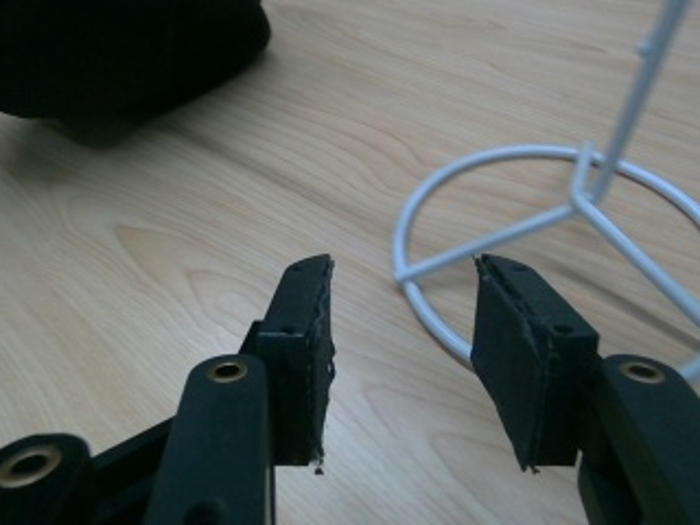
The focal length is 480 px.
From where the picture was taken, pixel (x=589, y=456) is about 69 mm away.
Relative to the camera, pixel (x=655, y=272) sits at a depth of 163 mm.
The direct distance between pixel (x=550, y=75) and pixel (x=469, y=469) works out to 244 mm.
Pixel (x=62, y=36) sits 224 mm from the camera.
